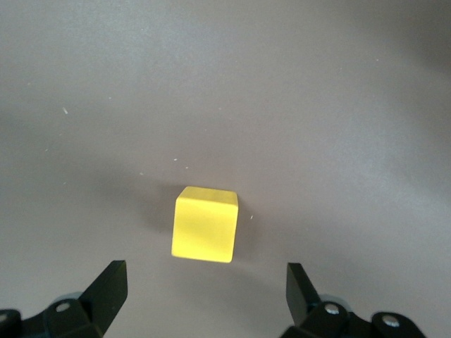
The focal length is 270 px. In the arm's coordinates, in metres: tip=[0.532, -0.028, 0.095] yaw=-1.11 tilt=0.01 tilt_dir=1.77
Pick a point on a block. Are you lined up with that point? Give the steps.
Block: at (204, 223)
Going straight down, the gripper lands at: (213, 238)
Offset right in the image ≈ -0.006 m
Offset up in the image ≈ 0.012 m
Image right, in the arm's axes = (cos(yaw), sin(yaw)) = (cos(-1.11), sin(-1.11)) = (0.445, -0.896)
Image up, in the arm's axes = (-sin(yaw), cos(yaw)) = (0.896, 0.445)
Move = offset right * image right + offset up * image up = -0.006 * (0.445, -0.896) + 0.012 * (0.896, 0.445) = (0.008, 0.011) m
Target = tip + move = (0.532, -0.028) + (0.008, 0.011) = (0.540, -0.017) m
Distance to move = sqrt(0.008^2 + 0.011^2) = 0.014 m
Lined up (within 0.02 m)? 0.014 < 0.02, so yes
